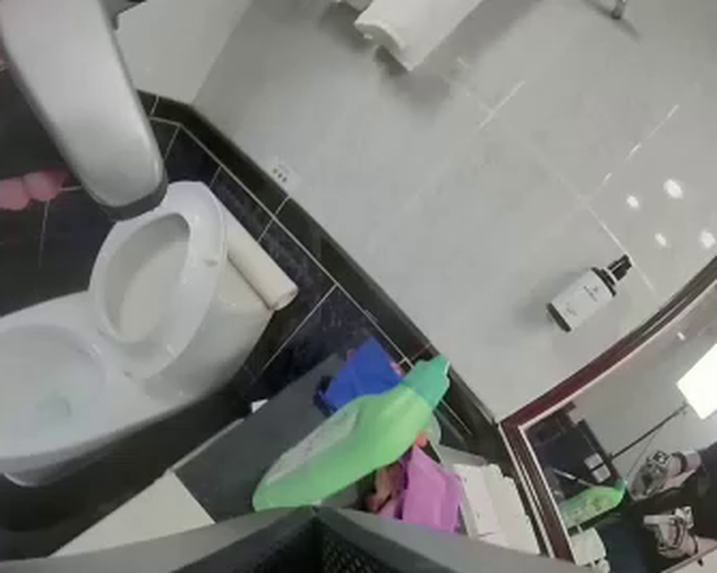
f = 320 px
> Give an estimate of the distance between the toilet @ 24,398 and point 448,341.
107.5 centimetres
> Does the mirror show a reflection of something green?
Yes, it does.
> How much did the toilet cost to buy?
The photo can't show what the toilet cost, so I can't tell.
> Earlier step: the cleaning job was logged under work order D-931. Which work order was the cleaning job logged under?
The cleaning job was logged under work order D-931.
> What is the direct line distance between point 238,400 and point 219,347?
29.9 centimetres
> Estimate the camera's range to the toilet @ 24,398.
55.4 centimetres
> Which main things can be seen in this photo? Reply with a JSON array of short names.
["toilet", "green bottle", "bottle with black pump top", "blue item", "pink-purple item", "framed mirror", "tiled wall"]
